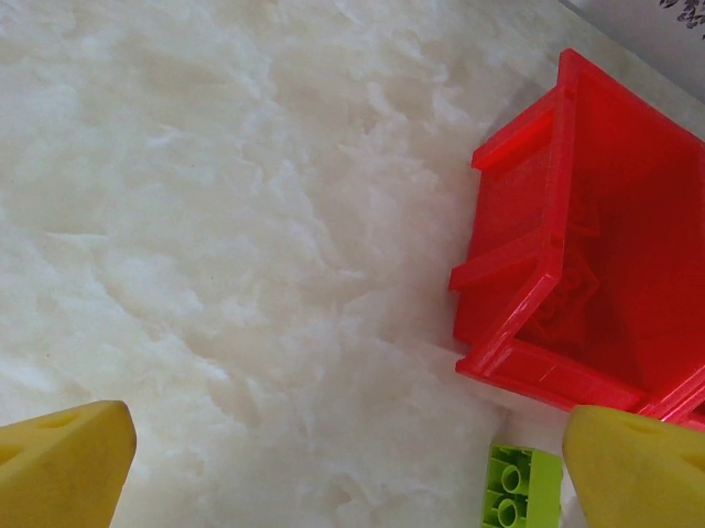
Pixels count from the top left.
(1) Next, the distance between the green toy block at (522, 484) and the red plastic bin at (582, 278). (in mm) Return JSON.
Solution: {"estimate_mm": 131}
